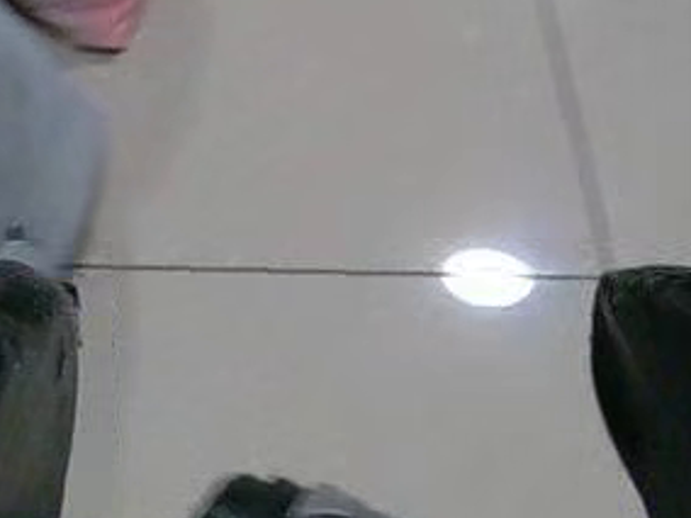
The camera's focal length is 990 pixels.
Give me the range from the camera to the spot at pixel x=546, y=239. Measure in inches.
roughly 25.3 inches

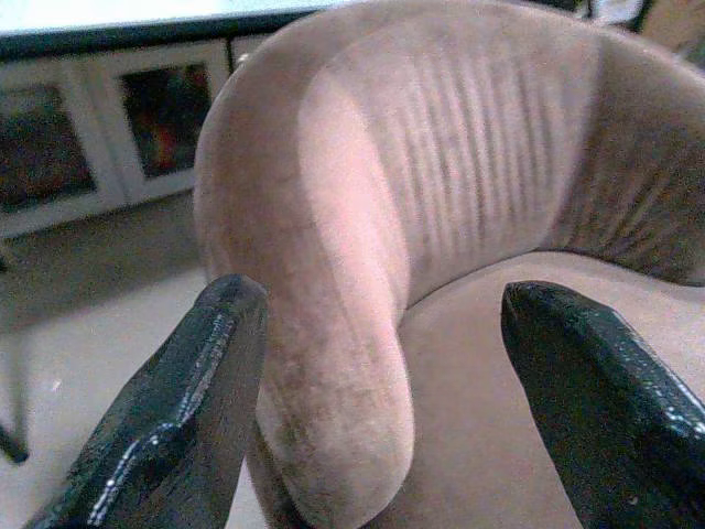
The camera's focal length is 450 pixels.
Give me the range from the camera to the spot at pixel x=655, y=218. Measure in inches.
roughly 26.2 inches

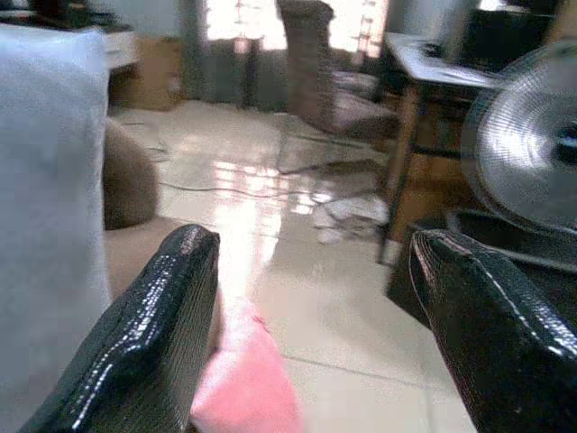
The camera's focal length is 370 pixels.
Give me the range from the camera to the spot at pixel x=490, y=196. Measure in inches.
roughly 34.7 inches

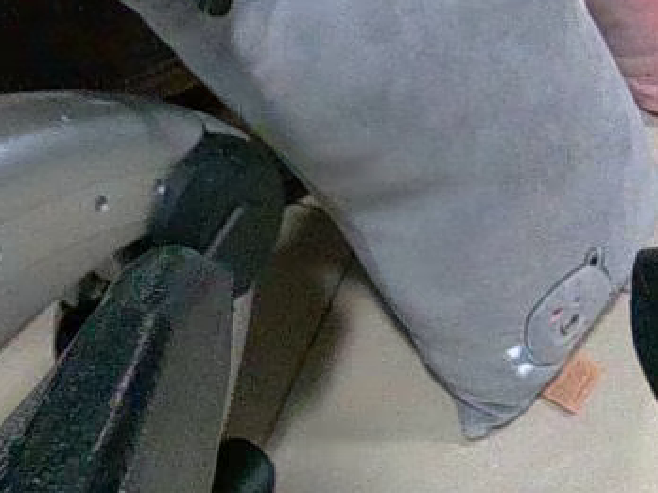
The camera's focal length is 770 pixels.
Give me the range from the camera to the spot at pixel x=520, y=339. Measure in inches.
roughly 19.8 inches

